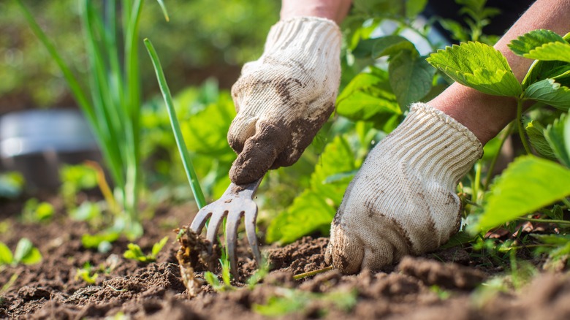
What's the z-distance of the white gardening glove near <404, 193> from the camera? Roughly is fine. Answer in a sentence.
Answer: It's roughly 70 cm from the lens.
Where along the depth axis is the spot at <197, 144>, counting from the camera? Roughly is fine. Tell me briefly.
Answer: Roughly 102 cm.
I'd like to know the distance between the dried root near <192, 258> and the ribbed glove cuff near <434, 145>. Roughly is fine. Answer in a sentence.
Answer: I'd say 24 cm.
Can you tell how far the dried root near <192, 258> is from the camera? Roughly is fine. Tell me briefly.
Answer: Estimated at 68 cm.
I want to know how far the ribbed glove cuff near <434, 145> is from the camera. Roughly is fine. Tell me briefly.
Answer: Estimated at 72 cm.
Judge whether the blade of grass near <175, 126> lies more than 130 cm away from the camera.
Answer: no
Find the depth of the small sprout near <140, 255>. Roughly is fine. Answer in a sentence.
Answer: It's roughly 85 cm from the lens.
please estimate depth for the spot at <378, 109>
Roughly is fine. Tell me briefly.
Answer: 87 cm, roughly.
